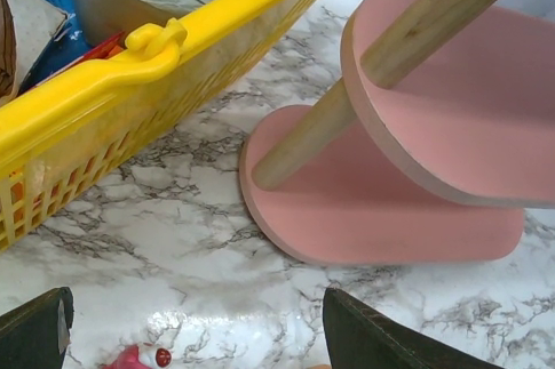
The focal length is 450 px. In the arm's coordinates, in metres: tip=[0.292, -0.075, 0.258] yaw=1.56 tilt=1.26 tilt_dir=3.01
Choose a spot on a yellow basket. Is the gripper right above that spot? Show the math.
Yellow basket: pixel (7, 170)
Spot straight below the gripper: (99, 365)
Gap right in the image ~ -0.065 m
Gap up in the image ~ 0.044 m
Image right, in the arm's axes = (cos(yaw), sin(yaw)) = (cos(1.56), sin(1.56)) = (0.011, 1.000)
Image up, in the arm's axes = (-sin(yaw), cos(yaw)) = (-1.000, 0.011)
Move = gap right * image right + gap up * image up = -0.065 * (0.011, 1.000) + 0.044 * (-1.000, 0.011) = (-0.045, -0.065) m
Goal = tip + move = (0.292, -0.075) + (-0.045, -0.065) = (0.247, -0.140) m
Distance to move = sqrt((-0.045)**2 + (-0.065)**2) = 0.079 m
Lined up (within 0.02 m)? 0.079 >= 0.02, so no
